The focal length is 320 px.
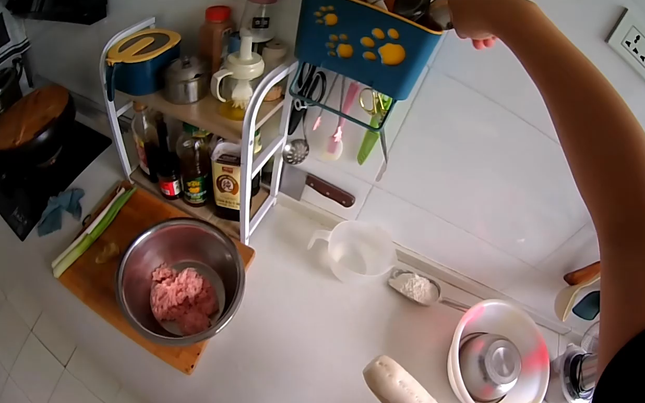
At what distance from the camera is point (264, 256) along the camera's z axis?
72.7cm

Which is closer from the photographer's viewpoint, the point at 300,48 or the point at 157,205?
the point at 300,48

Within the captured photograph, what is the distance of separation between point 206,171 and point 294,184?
0.216 meters

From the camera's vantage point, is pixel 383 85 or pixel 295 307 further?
pixel 295 307

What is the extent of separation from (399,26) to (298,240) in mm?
543

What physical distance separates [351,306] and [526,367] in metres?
0.498

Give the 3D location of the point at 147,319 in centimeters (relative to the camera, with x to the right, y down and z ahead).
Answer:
(-35.5, 22.7, 54.0)

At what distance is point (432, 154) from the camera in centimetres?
65.8

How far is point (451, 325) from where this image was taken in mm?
681

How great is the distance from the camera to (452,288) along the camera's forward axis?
781 millimetres

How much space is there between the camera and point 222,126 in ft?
1.711

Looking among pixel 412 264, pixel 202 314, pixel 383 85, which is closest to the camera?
pixel 383 85

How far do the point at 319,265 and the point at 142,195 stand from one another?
0.478 metres

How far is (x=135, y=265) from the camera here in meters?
0.542

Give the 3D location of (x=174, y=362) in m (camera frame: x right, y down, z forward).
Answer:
(-0.296, 0.304, 0.518)

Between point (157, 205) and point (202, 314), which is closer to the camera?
point (202, 314)

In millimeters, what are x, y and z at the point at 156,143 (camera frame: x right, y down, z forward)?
(-393, -142, 676)

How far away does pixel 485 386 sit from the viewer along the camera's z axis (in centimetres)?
57.6

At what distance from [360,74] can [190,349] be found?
0.573m

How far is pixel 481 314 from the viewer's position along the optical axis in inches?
25.52

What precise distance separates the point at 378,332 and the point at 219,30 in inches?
27.85

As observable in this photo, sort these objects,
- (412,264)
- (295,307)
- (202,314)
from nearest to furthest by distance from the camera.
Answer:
(202,314) < (295,307) < (412,264)

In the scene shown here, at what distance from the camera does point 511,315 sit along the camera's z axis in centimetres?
68.5
